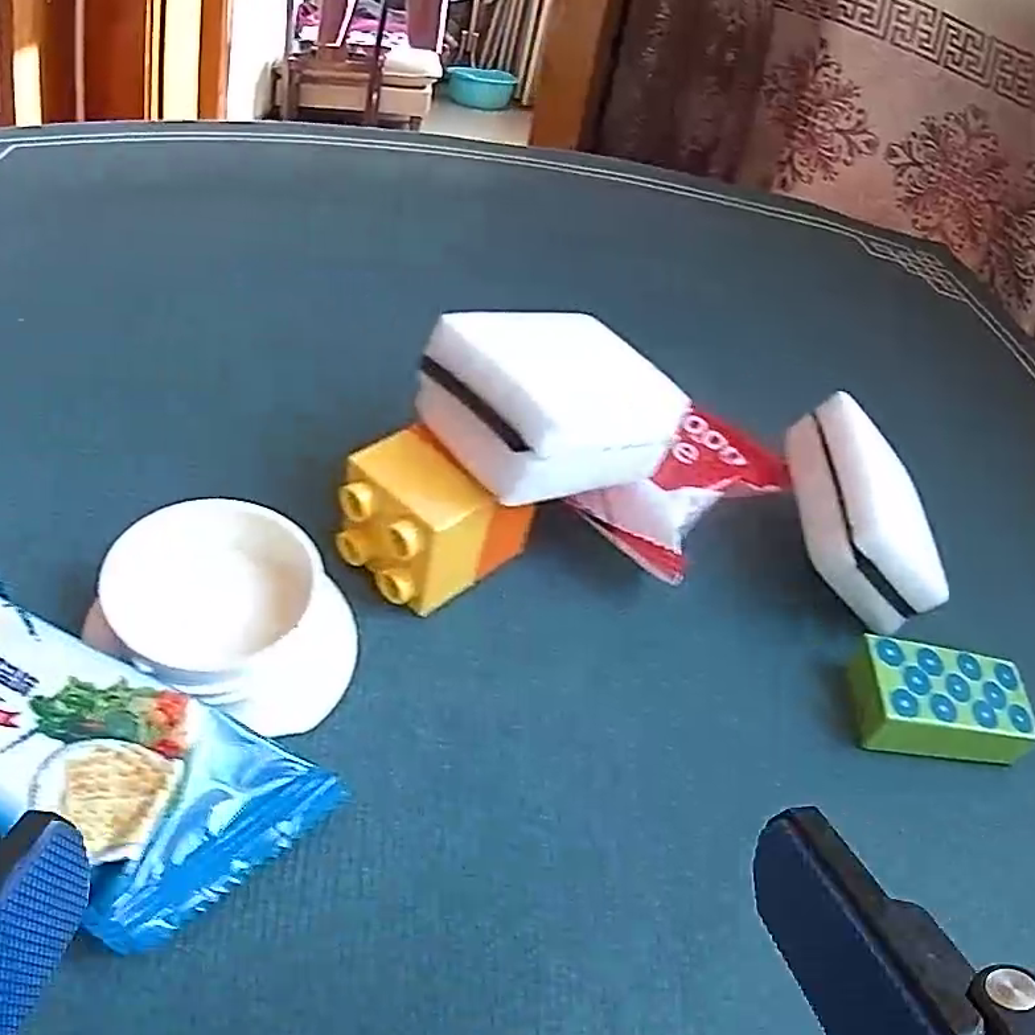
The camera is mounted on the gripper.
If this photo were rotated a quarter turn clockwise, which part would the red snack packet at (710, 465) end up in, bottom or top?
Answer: bottom
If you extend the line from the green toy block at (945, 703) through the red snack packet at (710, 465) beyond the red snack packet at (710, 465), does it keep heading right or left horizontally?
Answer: left
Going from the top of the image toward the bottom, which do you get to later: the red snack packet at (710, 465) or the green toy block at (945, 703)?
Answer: the green toy block
